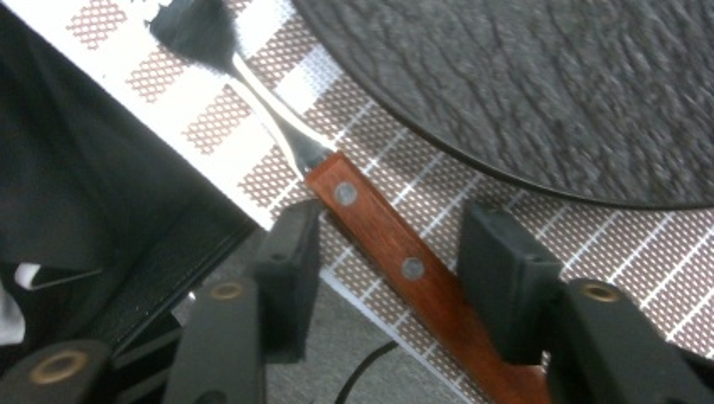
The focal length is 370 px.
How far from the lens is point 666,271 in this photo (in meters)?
0.109

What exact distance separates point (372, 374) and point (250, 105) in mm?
676

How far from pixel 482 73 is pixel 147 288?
0.886ft

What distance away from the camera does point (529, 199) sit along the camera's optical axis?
0.354ft

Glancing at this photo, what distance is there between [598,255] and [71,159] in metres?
0.239

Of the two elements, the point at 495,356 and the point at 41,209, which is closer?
the point at 495,356

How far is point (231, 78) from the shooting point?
4.18 inches

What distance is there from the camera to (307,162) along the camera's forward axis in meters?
0.106

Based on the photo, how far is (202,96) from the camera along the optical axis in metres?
0.107

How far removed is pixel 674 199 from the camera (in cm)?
8.7

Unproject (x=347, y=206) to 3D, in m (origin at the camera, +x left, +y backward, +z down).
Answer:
(0.002, -0.100, 0.001)

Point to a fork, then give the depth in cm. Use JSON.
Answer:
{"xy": [371, 228], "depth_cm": 10.2}

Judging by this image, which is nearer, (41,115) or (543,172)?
(543,172)

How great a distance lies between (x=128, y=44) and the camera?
10.5cm

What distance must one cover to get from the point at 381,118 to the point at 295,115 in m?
0.025

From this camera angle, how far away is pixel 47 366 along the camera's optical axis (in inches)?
2.08

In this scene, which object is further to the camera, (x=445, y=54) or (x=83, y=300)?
(x=83, y=300)

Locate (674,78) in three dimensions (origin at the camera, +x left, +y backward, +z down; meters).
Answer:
(-0.083, -0.095, -0.033)
